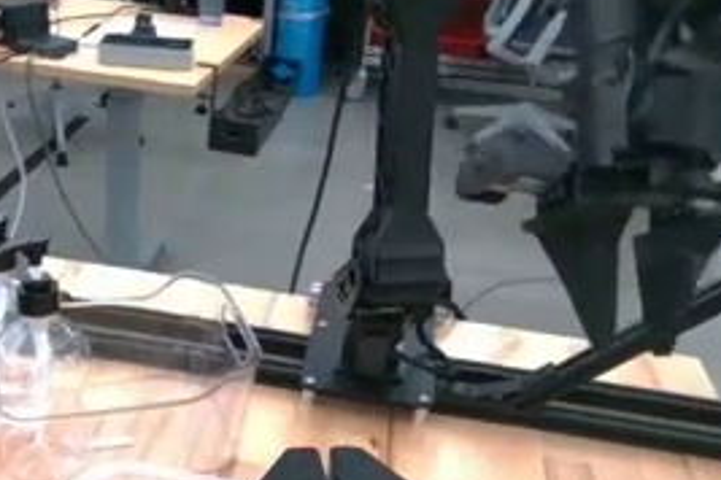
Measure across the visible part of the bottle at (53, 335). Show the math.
Actual size ≈ 5.8 cm
Endpoints: (10, 326), (87, 342)
Size in pixels = √((87 − 10)² + (342 − 326)²) = 79 px
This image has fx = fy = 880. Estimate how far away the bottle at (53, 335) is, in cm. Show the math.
Distance from the camera = focal length × actual size / size in pixels = 880 × 5.8 / 79 = 64.6 cm
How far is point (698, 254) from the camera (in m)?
0.45
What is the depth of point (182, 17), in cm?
232.9
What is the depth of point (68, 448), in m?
0.71
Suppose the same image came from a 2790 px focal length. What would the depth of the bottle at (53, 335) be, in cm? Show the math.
Distance from the camera = focal length × actual size / size in pixels = 2790 × 5.8 / 79 = 204.8 cm
